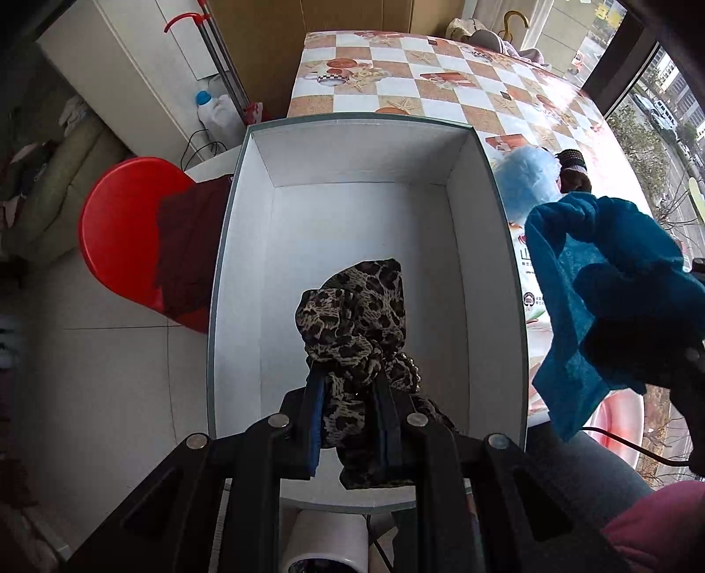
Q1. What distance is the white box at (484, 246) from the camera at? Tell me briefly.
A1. The distance between the lens and the white box at (484, 246) is 7.9 inches.

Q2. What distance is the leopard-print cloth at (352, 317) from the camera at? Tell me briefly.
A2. The distance between the lens and the leopard-print cloth at (352, 317) is 4.7 inches.

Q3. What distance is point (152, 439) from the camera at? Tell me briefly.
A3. The distance between the lens and point (152, 439) is 31.3 inches.

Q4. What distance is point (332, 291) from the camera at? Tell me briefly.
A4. The distance between the lens and point (332, 291) is 4.8 inches.

